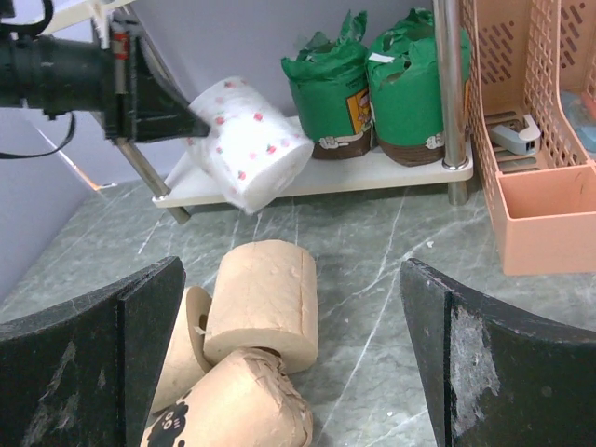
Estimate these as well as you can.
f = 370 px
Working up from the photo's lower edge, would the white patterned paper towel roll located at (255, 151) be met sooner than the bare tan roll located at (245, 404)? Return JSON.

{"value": "no"}

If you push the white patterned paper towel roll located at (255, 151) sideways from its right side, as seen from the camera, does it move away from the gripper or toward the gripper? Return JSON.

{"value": "away from the gripper"}

